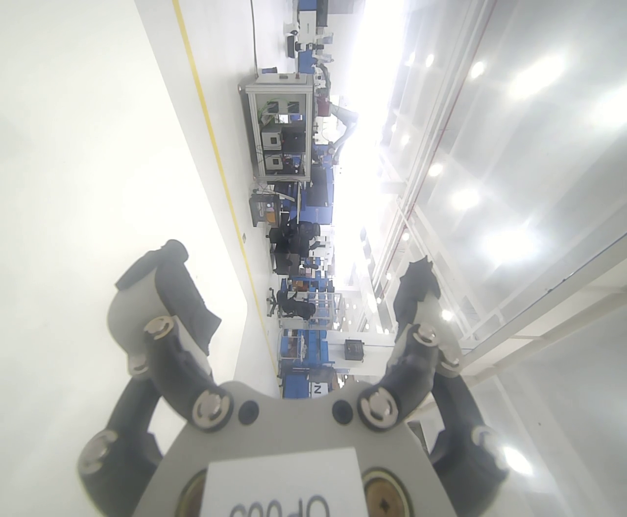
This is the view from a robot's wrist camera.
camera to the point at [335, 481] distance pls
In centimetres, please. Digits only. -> 4.6
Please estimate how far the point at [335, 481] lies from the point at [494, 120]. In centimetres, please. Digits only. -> 591.3
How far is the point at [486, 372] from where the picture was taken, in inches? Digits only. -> 188.4
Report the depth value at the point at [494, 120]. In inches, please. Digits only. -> 158.3
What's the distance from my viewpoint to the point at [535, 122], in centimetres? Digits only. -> 339.4
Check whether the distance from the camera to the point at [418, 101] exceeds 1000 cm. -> no
